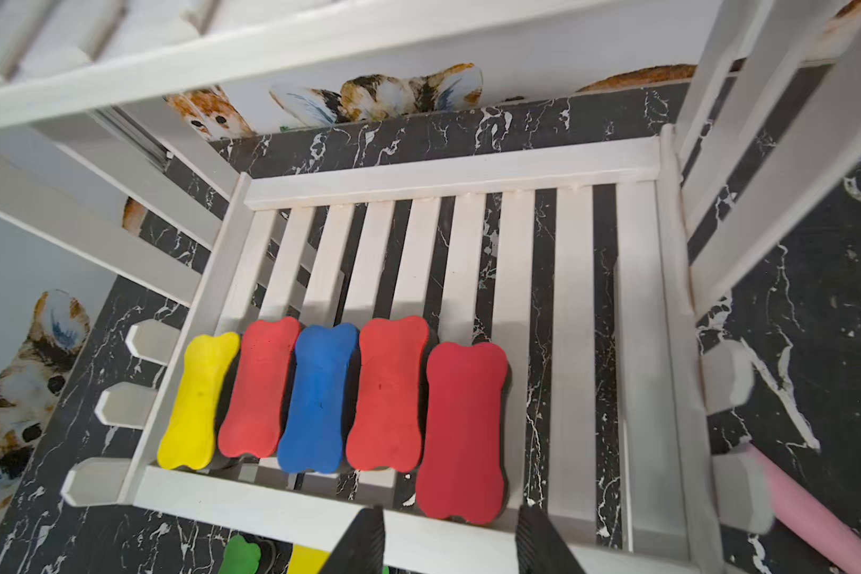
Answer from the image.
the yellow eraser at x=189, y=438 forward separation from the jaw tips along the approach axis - 82 mm.
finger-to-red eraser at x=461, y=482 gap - 59 mm.
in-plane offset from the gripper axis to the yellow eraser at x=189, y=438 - Left by 146 mm / down by 49 mm.
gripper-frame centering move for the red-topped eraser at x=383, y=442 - Left by 37 mm / down by 33 mm.
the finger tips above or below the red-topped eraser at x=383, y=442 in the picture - Below.
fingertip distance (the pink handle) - 252 mm.
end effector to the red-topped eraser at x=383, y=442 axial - 63 mm.
